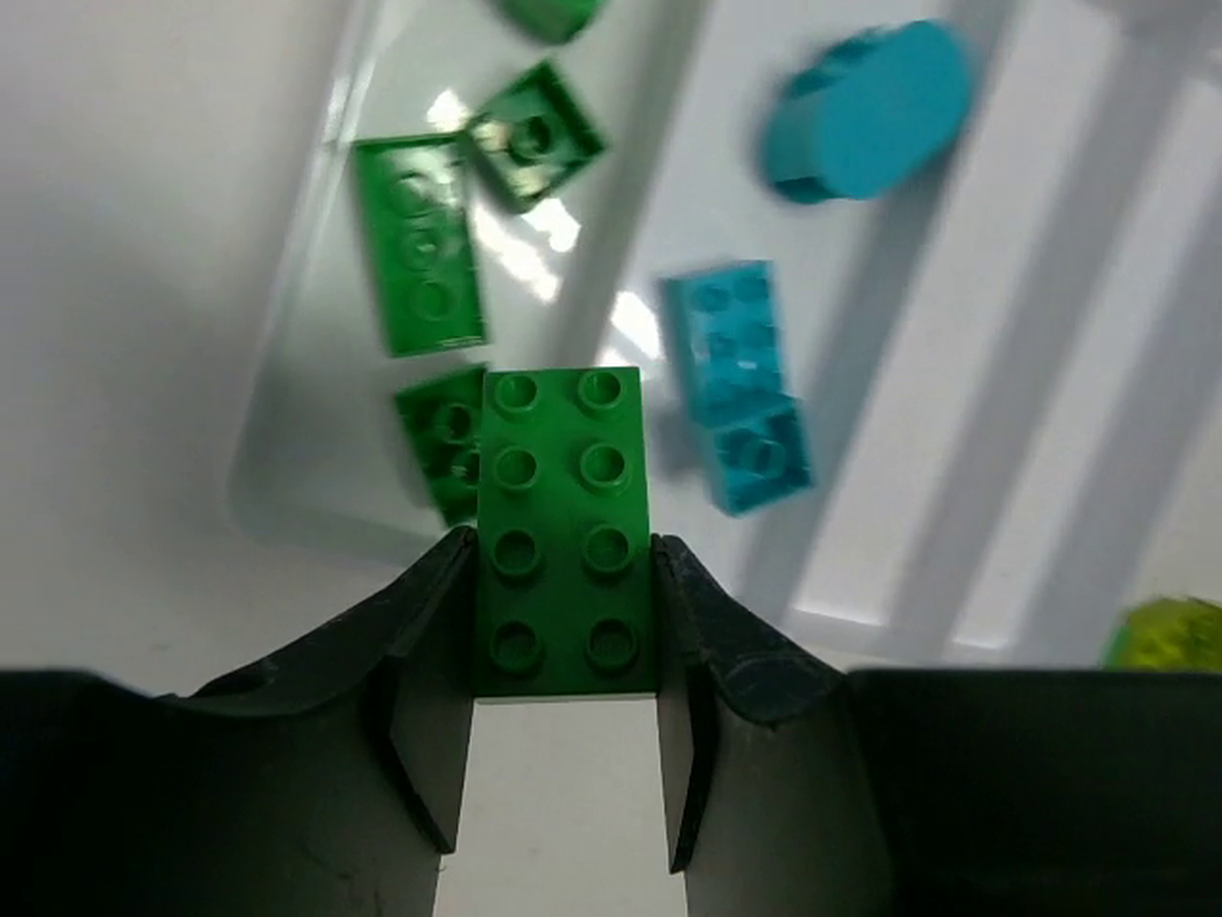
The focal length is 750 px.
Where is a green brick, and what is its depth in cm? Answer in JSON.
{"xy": [566, 612], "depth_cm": 13.3}
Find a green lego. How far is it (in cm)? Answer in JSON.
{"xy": [409, 176], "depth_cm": 22.2}
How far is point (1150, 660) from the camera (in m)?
0.36
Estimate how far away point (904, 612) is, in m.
0.33
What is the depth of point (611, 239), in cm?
25.3
